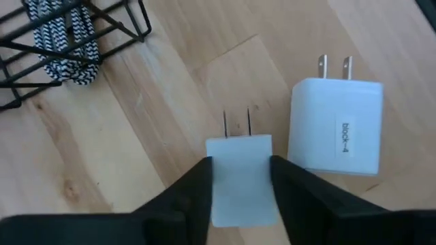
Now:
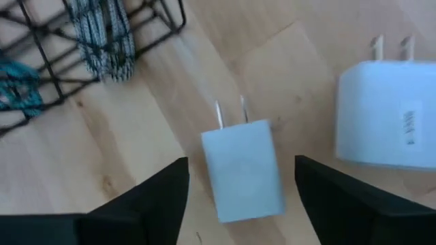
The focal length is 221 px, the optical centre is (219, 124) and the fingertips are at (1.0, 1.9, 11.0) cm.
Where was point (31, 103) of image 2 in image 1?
out of view
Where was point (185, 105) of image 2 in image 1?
[149, 110]
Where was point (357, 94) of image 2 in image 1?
[304, 106]
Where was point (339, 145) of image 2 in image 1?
[291, 151]
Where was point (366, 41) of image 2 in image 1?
[315, 57]
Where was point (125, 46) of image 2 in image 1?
[88, 52]
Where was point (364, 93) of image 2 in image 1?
[309, 106]
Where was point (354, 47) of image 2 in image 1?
[306, 61]
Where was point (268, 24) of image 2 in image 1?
[229, 36]
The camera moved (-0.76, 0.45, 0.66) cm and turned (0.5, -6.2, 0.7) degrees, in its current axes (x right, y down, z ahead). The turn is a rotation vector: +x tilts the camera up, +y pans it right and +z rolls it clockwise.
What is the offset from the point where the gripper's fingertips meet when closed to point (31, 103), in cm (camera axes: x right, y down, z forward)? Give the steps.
Same point in image 1: out of view, so can't triangulate
Depth ≈ 13.4 cm
Right of the camera ≈ -11.6 cm
Down from the camera ≈ -1.3 cm
Offset = (right, down, depth) - fingertips = (-11.6, -1.3, 13.4) - (1.0, 1.9, 11.0) = (-12.6, -3.2, 2.4) cm
Between the fingers? no
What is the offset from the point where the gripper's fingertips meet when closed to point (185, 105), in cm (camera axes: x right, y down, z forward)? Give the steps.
Same point in image 1: (149, 110)
Lens distortion: small
With the camera's turn undone = (149, 110) rotated by (-0.5, 6.2, -0.7) degrees = (174, 113)
Disparity in x = 174 - 185 = -11 px
Pixels from centre = 174 - 219 = -45 px
Depth = (focal length · move right - pixels from centre · move ahead) / disparity = (221 · (-0.76) - (-45) · 0.66) / (-11) = (-167.96 - (-29.7)) / (-11) = -138.26 / (-11) = 12.6 cm
Right of the camera = (x - centre x) · depth / focal length = (185 - 219) · 12.6 / 221 = -1.9 cm
Down from the camera = (y - centre y) · depth / focal length = (105 - 124) · 12.6 / 221 = -1.1 cm
Offset = (right, down, depth) - fingertips = (-1.9, -1.1, 12.6) - (1.0, 1.9, 11.0) = (-2.9, -3.0, 1.6) cm
Between the fingers? no
